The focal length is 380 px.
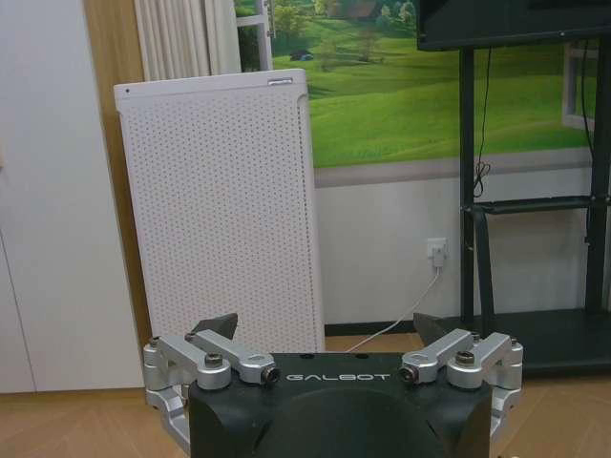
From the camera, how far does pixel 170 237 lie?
1.145 metres

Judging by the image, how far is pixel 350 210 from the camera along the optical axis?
164.0 cm

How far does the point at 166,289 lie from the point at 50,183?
1.623ft

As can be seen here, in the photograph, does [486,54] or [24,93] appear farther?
[486,54]

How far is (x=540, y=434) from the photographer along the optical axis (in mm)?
1049

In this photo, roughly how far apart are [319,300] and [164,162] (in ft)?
2.039

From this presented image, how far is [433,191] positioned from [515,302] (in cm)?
63.1

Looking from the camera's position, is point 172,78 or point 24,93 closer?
point 24,93

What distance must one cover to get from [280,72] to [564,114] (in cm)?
121.9

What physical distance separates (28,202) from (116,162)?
1.008 feet

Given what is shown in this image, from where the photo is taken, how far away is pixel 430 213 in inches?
63.85

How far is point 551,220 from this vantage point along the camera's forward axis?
159.8 cm

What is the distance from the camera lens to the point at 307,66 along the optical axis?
59.61 inches

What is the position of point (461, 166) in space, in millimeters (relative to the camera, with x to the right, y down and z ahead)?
(604, -270, 1461)

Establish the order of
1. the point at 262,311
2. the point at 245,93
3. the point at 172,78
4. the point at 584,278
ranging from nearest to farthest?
the point at 245,93 → the point at 262,311 → the point at 172,78 → the point at 584,278

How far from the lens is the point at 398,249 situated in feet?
5.447

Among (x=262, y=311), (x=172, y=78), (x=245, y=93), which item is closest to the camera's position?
(x=245, y=93)

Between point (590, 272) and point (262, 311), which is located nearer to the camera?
point (262, 311)

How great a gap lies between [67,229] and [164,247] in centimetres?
33.8

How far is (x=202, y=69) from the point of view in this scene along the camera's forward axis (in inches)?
55.63

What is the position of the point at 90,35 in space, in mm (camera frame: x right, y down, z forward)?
(-642, -595, 1106)

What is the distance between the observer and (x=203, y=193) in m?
1.116

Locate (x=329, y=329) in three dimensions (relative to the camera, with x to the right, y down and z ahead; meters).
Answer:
(0.107, 0.436, 1.745)
